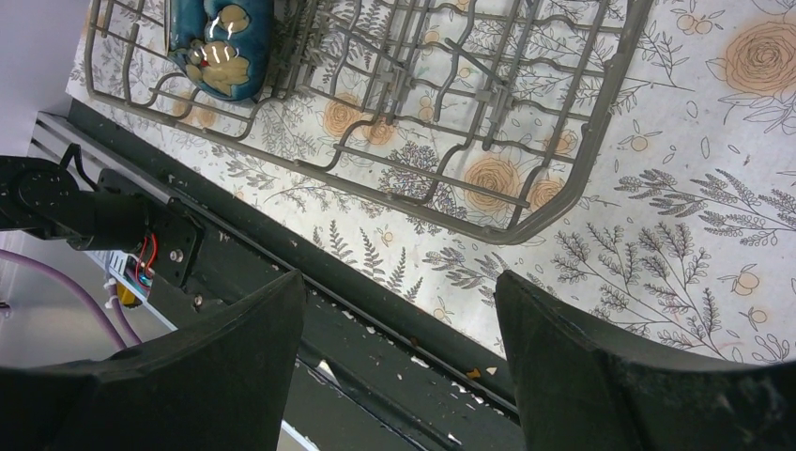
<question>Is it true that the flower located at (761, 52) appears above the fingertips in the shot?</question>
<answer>Yes.</answer>
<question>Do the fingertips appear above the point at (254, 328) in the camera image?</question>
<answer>Yes.</answer>
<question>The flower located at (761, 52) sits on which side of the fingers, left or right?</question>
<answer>Right.</answer>
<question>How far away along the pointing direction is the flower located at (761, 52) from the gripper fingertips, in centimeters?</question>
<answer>Approximately 14.4 centimeters.</answer>
